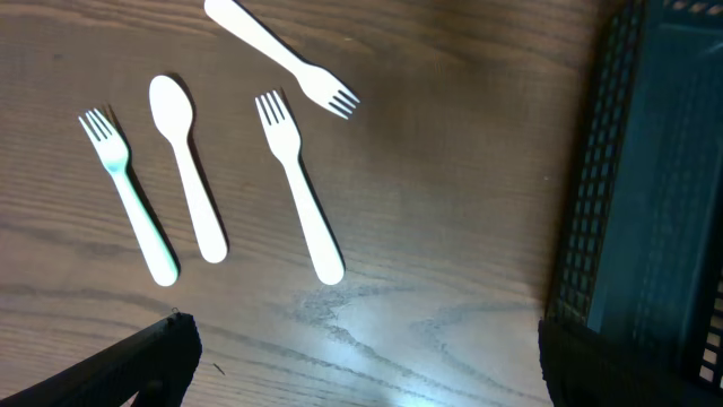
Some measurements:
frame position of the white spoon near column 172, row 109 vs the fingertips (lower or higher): higher
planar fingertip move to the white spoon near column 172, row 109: 0.163 m left, 0.008 m up
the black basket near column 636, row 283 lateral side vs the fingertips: right
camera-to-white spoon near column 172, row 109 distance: 0.309 m
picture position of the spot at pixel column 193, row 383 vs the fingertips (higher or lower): lower
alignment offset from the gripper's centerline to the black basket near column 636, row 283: 0.208 m right, 0.103 m down
